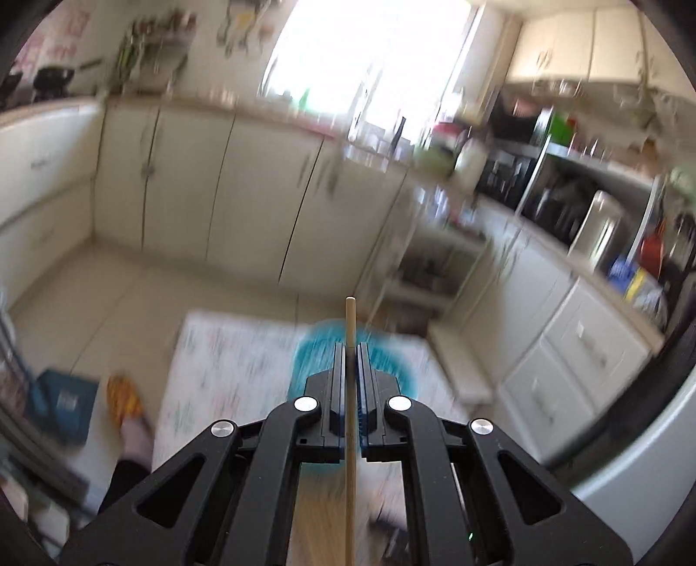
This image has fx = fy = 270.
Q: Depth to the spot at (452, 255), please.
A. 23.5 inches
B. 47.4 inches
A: B
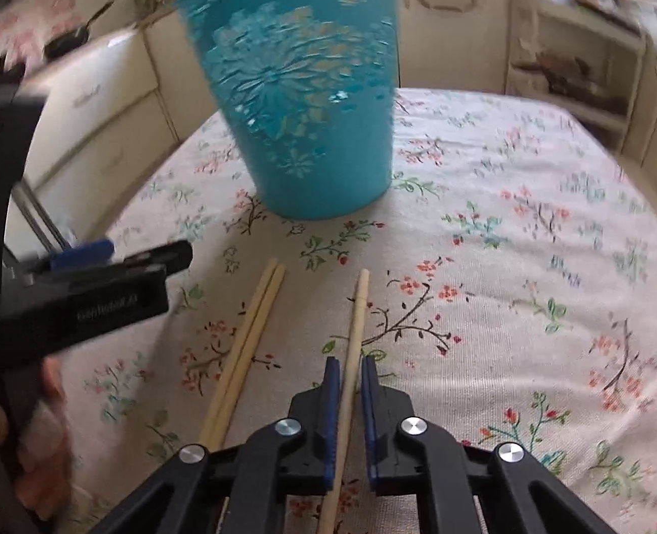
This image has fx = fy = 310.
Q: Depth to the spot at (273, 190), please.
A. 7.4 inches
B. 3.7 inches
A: A
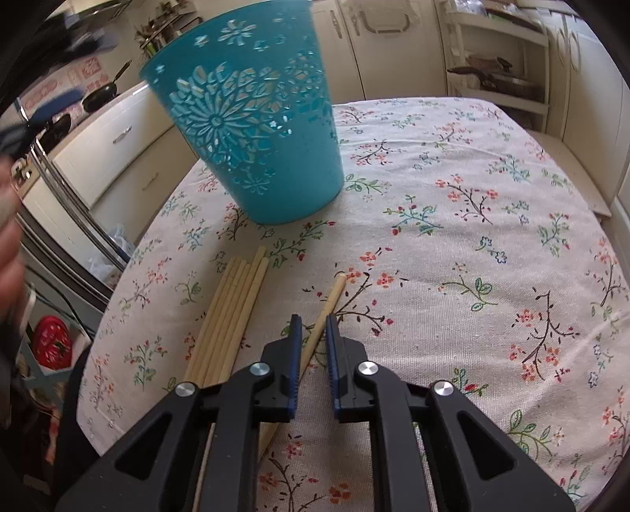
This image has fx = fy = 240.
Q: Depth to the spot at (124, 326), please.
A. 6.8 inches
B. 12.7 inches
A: A
